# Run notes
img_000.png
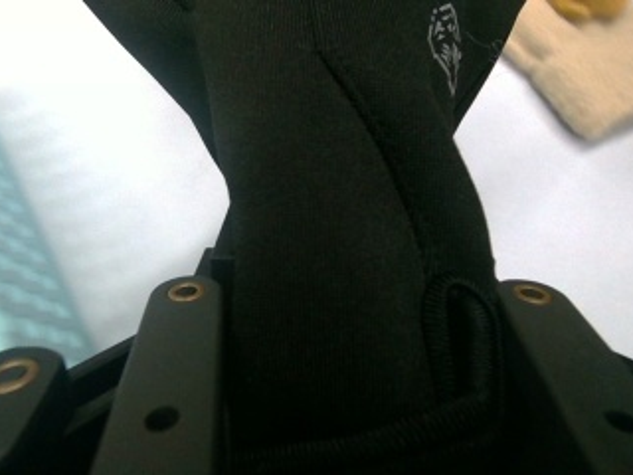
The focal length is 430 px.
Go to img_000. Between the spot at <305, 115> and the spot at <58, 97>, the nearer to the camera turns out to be the spot at <305, 115>.
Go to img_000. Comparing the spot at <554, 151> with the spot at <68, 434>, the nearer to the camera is the spot at <68, 434>.
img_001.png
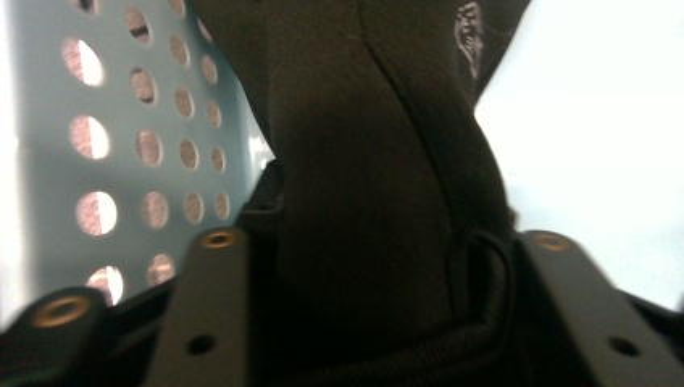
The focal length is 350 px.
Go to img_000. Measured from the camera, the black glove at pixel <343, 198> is 2.9 inches away.
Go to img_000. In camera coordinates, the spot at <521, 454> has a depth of 2.6 inches.
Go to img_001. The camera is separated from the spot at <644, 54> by 4.3 inches.
